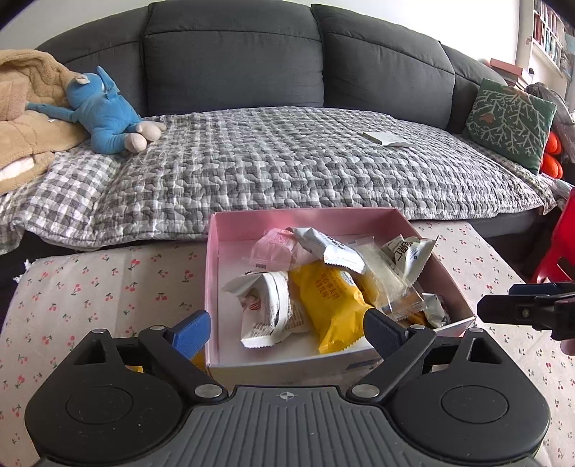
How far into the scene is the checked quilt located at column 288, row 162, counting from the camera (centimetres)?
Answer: Its depth is about 40.0 centimetres.
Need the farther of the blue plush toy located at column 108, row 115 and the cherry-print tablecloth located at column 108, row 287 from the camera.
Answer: It would be the blue plush toy.
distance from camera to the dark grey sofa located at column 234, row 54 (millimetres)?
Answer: It's 623 millimetres away.
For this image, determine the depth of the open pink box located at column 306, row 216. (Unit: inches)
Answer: Its depth is about 13.4 inches.
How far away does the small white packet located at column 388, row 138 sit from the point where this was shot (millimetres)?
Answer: The small white packet located at column 388, row 138 sits about 513 millimetres away.
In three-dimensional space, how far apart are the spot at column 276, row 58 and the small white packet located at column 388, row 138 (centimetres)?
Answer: They're about 44.9 centimetres apart.
